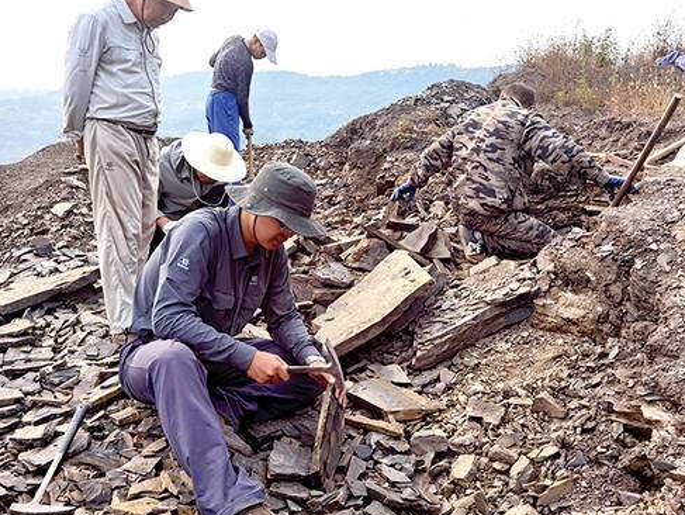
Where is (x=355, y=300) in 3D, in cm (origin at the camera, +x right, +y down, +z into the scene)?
(9, 31, 494)

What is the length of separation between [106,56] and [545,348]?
11.0ft

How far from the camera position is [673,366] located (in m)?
3.74

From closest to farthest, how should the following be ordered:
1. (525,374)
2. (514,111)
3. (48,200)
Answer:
(525,374) < (514,111) < (48,200)

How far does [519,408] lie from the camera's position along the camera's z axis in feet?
13.4

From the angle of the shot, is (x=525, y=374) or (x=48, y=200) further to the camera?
(x=48, y=200)

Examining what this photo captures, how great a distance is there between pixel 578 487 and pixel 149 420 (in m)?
2.30

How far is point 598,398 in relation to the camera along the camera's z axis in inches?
155

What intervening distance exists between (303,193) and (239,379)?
1.09 meters

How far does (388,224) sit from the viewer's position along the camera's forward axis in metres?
6.19

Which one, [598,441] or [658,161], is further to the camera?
[658,161]

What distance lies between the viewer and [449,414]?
165 inches

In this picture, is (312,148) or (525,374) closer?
(525,374)

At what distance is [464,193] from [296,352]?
2697 mm

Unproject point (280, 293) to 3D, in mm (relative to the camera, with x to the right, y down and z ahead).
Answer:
(-332, 192, 3679)

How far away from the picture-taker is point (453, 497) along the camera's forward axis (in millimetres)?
3594

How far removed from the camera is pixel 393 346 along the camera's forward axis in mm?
4784

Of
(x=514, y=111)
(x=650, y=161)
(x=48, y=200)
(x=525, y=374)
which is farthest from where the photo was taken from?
(x=48, y=200)

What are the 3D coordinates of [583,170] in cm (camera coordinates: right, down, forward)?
(190, -68, 550)

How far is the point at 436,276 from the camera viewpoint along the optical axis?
17.1 feet

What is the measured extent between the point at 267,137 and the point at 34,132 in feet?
41.5

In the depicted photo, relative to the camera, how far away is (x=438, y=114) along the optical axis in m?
9.85

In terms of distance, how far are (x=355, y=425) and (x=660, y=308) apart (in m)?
1.94
